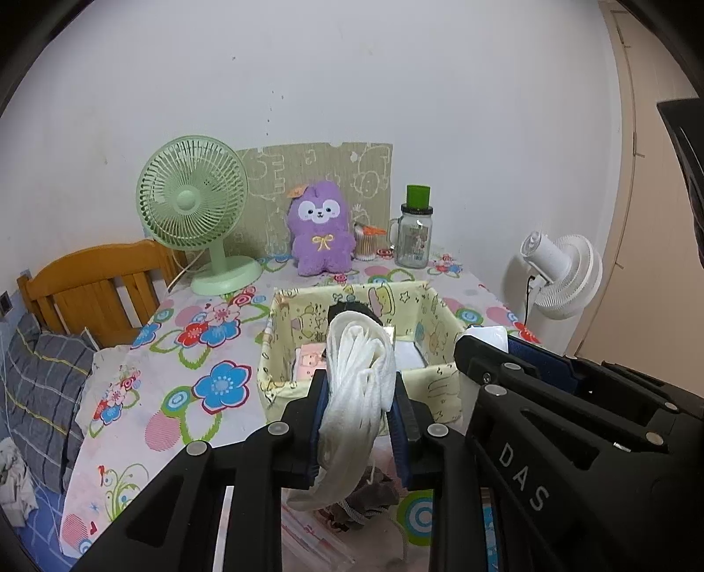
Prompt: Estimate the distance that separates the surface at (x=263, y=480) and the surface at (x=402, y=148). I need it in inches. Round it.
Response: 28 in

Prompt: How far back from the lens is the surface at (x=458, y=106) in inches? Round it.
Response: 21 in

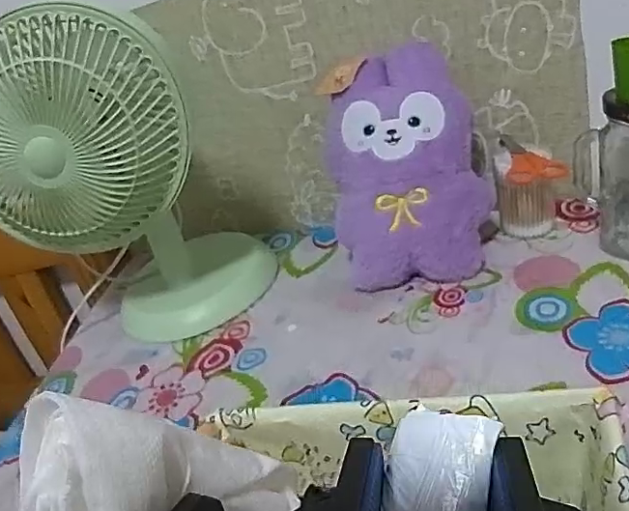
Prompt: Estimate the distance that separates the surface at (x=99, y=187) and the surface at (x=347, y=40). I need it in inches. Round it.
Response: 11 in

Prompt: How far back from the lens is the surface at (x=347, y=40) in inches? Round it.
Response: 22 in

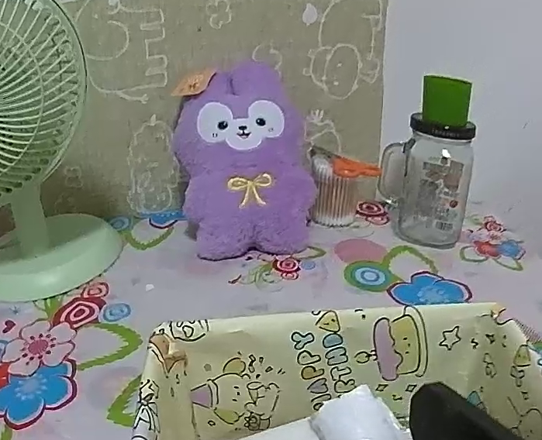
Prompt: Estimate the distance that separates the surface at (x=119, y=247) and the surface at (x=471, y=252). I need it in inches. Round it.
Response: 15 in

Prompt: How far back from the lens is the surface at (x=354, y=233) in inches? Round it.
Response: 21 in

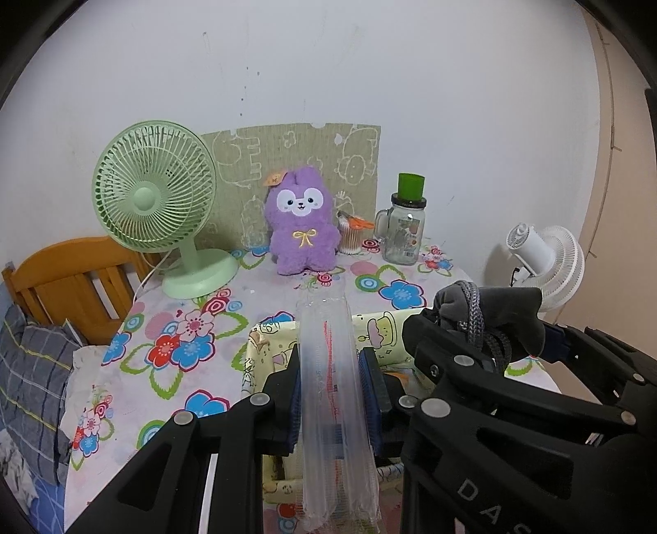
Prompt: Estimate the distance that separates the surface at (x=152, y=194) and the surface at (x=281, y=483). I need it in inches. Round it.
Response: 14 in

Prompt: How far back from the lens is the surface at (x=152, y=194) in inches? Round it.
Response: 11 in

